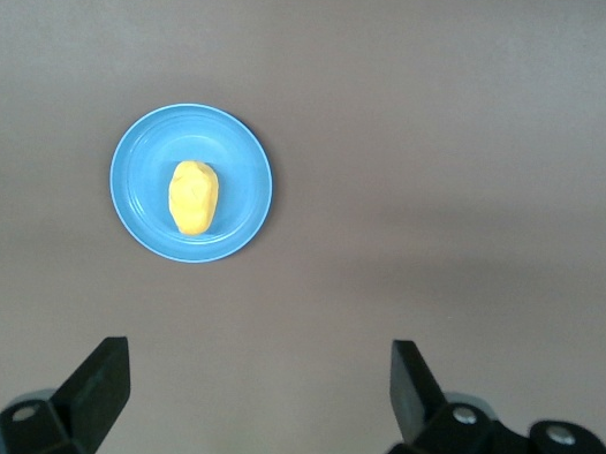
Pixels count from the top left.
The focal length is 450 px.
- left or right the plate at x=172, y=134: Left
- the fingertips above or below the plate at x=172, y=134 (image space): Below
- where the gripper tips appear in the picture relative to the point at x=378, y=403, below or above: Above
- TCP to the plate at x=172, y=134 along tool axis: 40 cm
